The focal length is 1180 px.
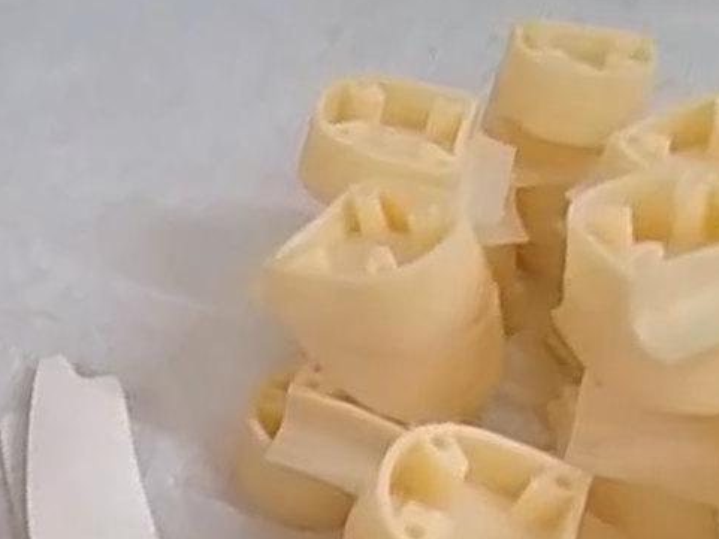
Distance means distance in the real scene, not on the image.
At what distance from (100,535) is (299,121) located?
0.741 feet

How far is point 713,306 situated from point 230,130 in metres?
0.261

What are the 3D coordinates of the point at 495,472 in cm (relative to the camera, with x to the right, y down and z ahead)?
(3.2, 5.0, 29.6)

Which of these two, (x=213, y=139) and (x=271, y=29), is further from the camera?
(x=271, y=29)

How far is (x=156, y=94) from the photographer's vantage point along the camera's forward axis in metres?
0.512

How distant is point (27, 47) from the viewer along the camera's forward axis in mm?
531

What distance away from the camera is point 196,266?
42.7 centimetres

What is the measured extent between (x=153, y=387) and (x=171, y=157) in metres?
0.130

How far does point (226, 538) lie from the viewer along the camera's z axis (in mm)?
340

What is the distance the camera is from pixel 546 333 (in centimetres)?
40.4

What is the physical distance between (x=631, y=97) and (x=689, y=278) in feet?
0.390

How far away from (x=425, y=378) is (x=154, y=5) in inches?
12.79

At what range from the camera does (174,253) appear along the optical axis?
0.433 meters

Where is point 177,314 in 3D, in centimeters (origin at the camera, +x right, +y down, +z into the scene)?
(-6.3, 1.6, 40.5)

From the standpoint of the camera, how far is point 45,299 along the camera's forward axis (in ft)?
1.332

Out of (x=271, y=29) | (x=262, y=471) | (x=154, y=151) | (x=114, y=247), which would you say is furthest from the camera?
(x=271, y=29)

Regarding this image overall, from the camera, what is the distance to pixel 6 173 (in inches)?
17.98

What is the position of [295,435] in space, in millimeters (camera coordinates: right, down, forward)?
(-19, 47, 335)

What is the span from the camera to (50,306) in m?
0.403

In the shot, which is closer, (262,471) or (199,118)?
(262,471)

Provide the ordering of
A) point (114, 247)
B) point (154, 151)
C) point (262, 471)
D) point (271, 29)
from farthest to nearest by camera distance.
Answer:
point (271, 29), point (154, 151), point (114, 247), point (262, 471)

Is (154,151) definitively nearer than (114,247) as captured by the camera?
No

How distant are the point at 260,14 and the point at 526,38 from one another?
0.703 feet
